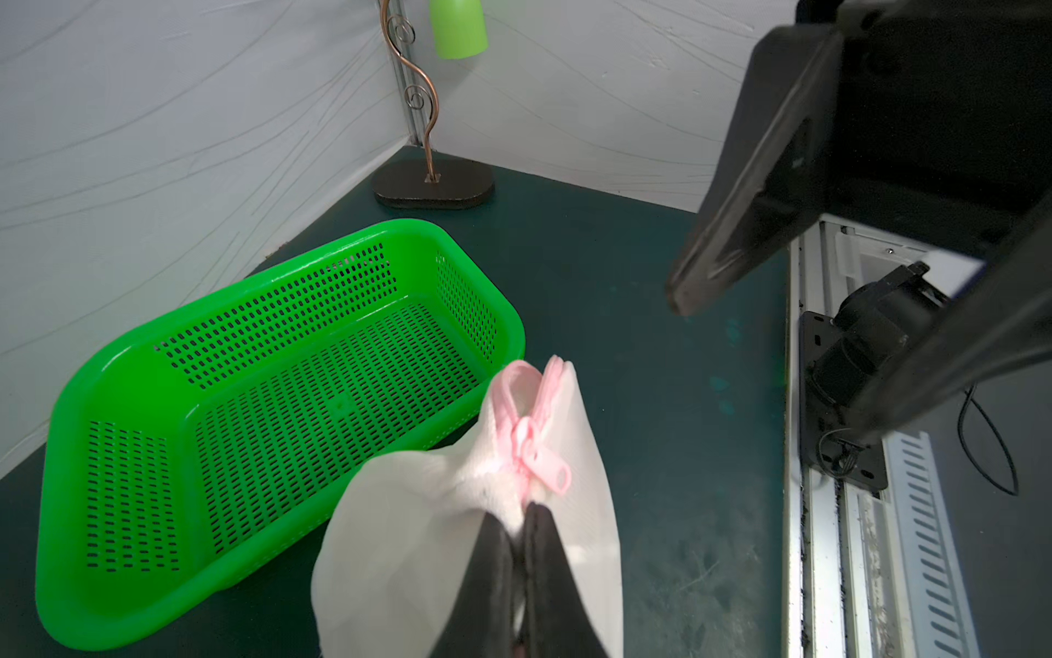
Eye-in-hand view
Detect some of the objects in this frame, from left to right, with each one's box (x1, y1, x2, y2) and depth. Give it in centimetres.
1. green plastic basket: [36, 219, 524, 650], 38.1 cm
2. green desk lamp: [373, 0, 494, 209], 55.4 cm

